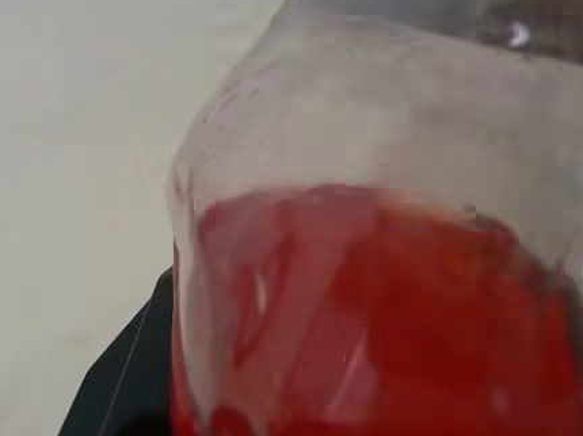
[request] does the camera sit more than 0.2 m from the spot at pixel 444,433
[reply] Nope.
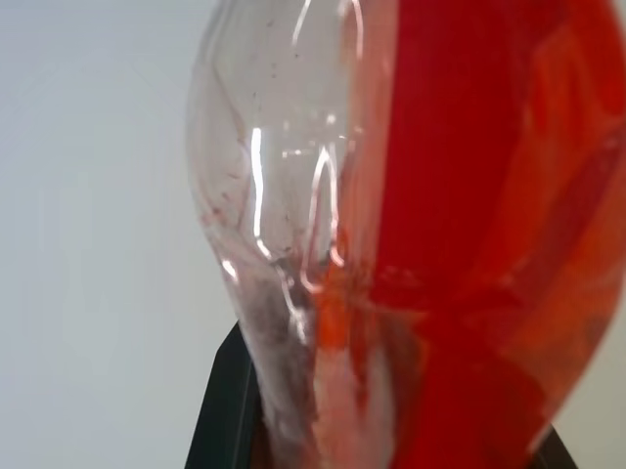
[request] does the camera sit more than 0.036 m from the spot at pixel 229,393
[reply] Yep.
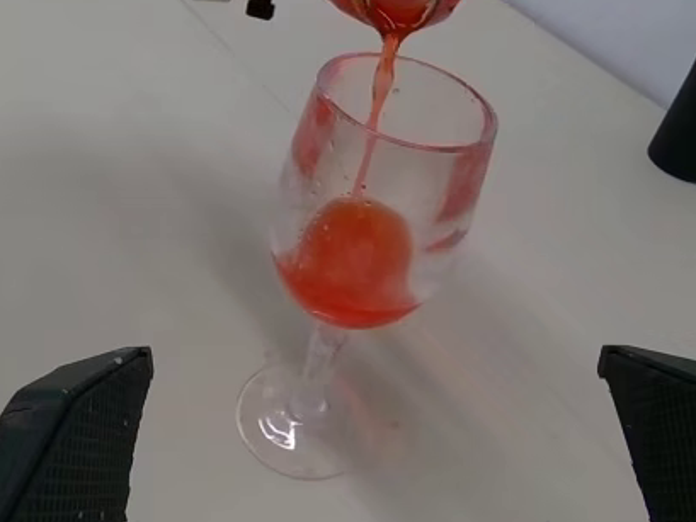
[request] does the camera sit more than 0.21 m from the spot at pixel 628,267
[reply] Yep.
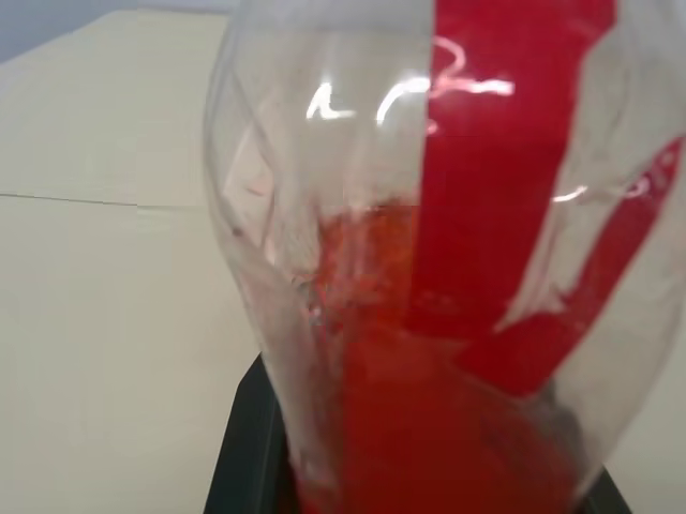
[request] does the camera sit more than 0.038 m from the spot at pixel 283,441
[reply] Yep.
